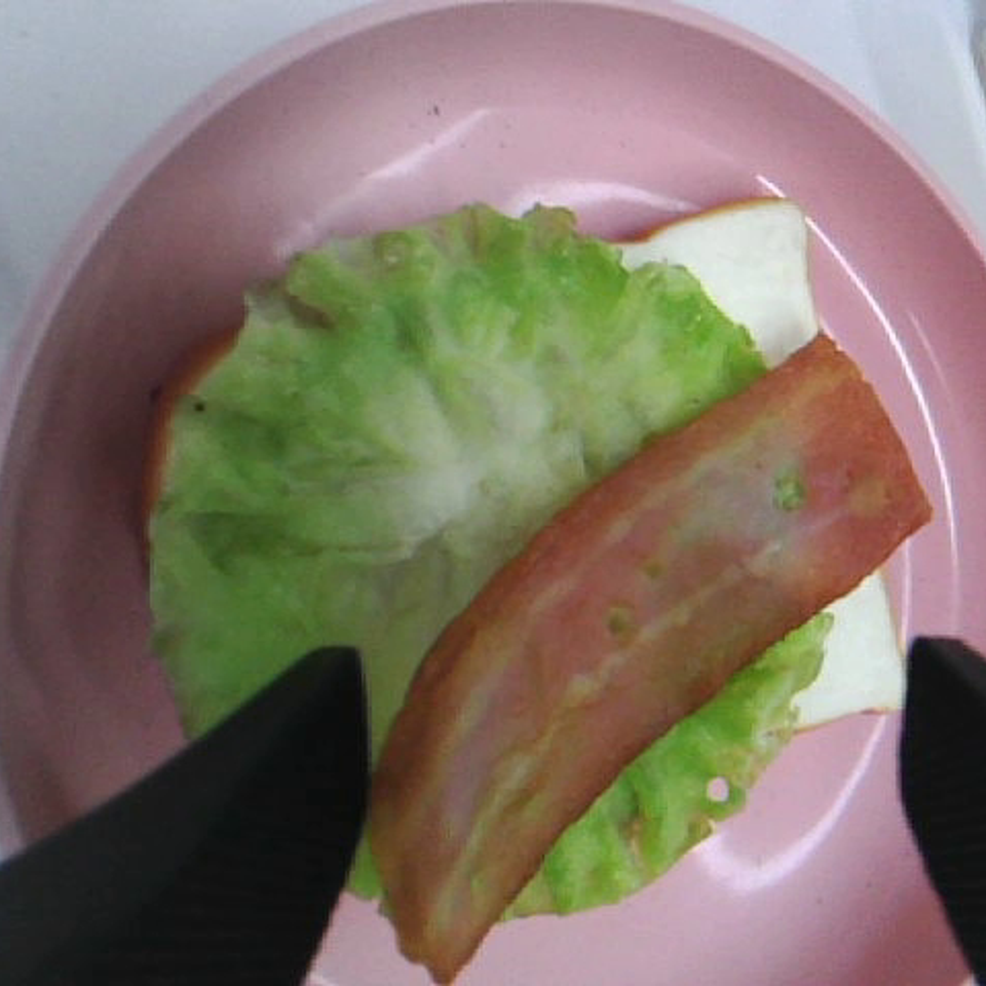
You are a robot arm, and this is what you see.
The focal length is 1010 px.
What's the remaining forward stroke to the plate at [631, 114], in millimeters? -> 110
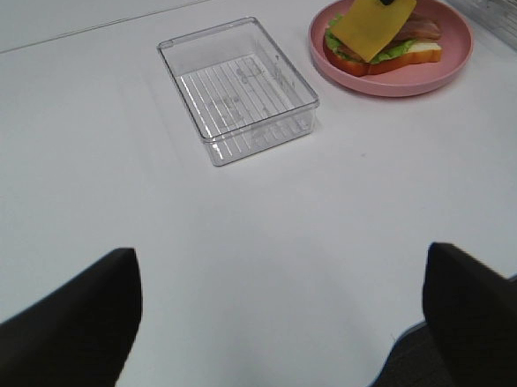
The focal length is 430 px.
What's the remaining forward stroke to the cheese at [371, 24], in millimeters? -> 430
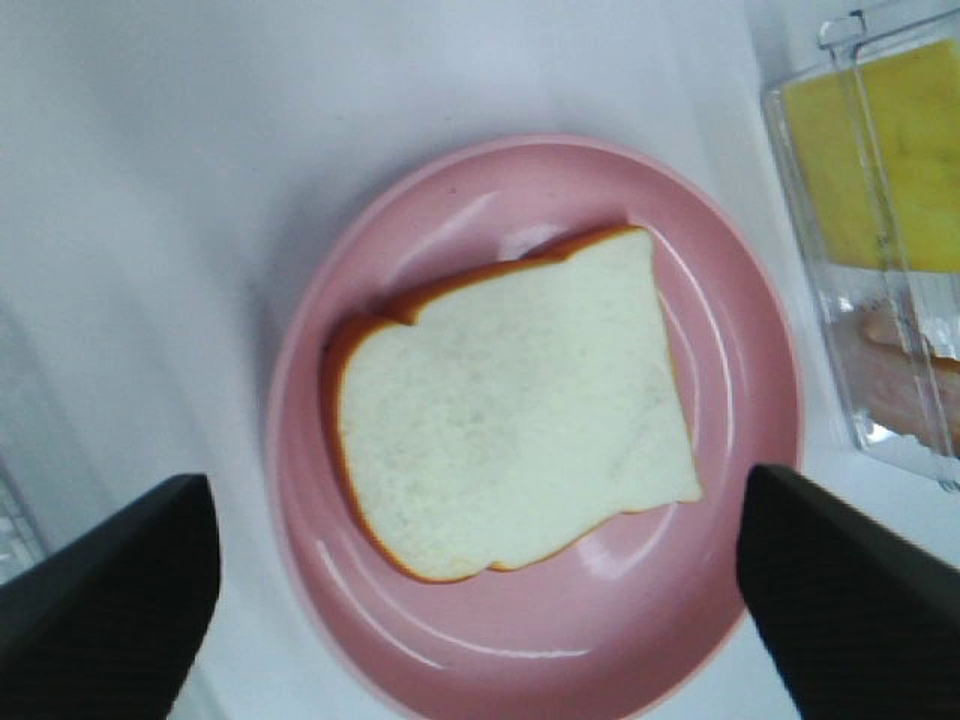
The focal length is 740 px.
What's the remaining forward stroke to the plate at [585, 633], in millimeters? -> 130
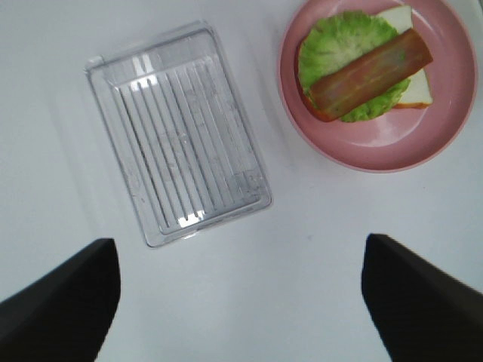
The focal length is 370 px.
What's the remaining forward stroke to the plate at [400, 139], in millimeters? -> 292
